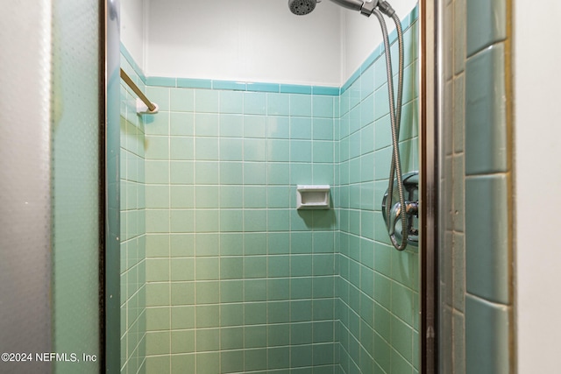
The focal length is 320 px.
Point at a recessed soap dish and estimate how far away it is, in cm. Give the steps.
Location: (313, 197)
Opposite edges: (296, 197), (329, 196)
Span in the image = sqrt((329 - 296)**2 + (197 - 196)**2) = 33 px
True span ~ 15.6 cm
Depth = focal length * true span / span in the image = 320 * 15.6 / 33 = 151.3 cm
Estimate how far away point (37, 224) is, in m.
0.521
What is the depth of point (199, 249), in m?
1.483
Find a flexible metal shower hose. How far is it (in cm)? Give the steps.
Location: (394, 132)
Opposite edges: (393, 13), (398, 250)
Span in the image = sqrt((398 - 393)**2 + (250 - 13)**2) = 237 px
True span ~ 75.4 cm
Depth = focal length * true span / span in the image = 320 * 75.4 / 237 = 101.8 cm
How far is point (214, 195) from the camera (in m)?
1.500
